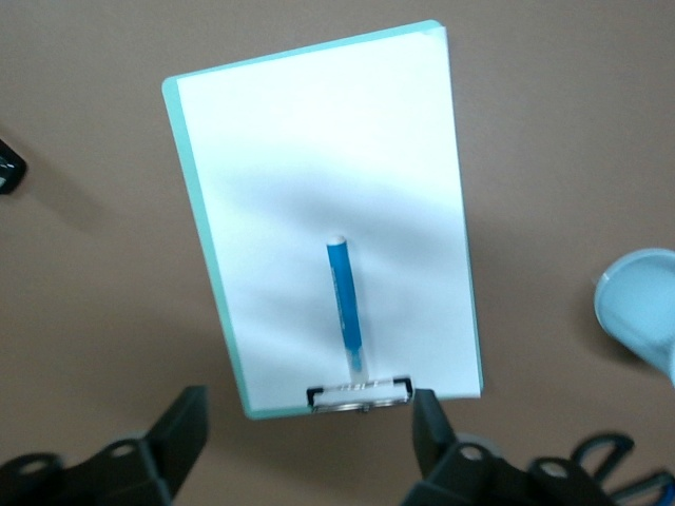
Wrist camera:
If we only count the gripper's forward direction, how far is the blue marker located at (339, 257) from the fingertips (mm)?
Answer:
177
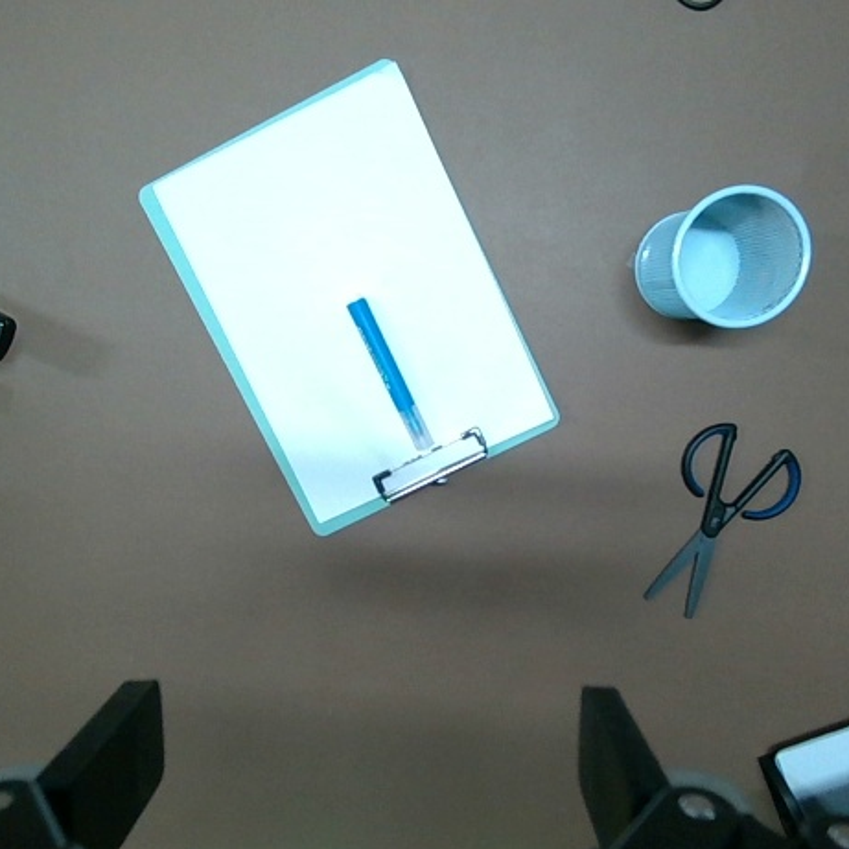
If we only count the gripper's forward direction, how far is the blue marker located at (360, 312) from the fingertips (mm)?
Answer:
405
